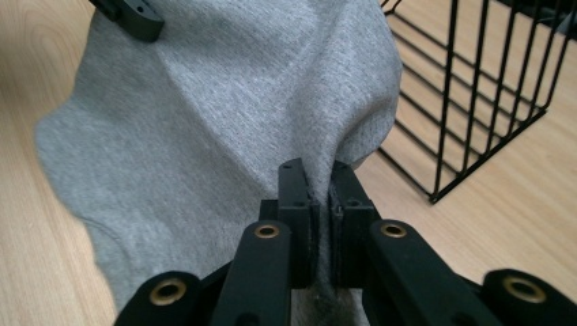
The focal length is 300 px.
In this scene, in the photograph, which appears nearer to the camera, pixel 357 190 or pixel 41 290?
pixel 357 190

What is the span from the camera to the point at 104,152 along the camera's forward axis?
20.2 cm

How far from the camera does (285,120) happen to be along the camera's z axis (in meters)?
0.128

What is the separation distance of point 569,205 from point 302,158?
231 mm

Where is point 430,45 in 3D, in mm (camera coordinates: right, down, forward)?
(152, -125, 313)

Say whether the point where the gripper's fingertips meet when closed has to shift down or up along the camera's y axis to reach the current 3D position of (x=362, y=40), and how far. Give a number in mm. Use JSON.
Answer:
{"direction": "up", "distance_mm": 53}

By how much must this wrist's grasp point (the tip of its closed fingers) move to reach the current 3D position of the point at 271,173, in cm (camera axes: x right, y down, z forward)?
(-1.6, -0.2, 1.2)

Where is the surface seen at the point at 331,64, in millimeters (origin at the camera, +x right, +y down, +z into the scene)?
(15, -35, 104)

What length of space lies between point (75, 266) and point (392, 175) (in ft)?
0.709

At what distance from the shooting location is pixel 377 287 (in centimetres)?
7.1

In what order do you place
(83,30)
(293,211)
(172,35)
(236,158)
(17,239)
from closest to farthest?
(293,211)
(236,158)
(172,35)
(17,239)
(83,30)

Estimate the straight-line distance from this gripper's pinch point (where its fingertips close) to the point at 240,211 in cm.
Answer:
6.1

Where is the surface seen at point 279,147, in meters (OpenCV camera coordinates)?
(-0.003, -0.007, 0.125)

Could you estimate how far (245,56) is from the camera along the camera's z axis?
14.8 cm

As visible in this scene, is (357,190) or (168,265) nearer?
(357,190)

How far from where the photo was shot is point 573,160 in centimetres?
23.8

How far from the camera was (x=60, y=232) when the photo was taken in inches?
7.28

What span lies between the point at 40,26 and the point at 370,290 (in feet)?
1.271

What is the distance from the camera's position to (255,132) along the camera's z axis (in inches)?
5.33

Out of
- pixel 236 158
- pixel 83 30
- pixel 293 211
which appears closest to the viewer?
pixel 293 211

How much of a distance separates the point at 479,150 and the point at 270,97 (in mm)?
194

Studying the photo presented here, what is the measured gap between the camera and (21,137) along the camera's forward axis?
0.222 m

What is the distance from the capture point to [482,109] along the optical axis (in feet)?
0.875

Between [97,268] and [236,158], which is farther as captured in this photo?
[97,268]

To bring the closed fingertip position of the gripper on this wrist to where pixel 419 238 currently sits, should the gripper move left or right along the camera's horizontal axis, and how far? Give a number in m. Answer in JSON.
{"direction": "right", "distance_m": 0.021}
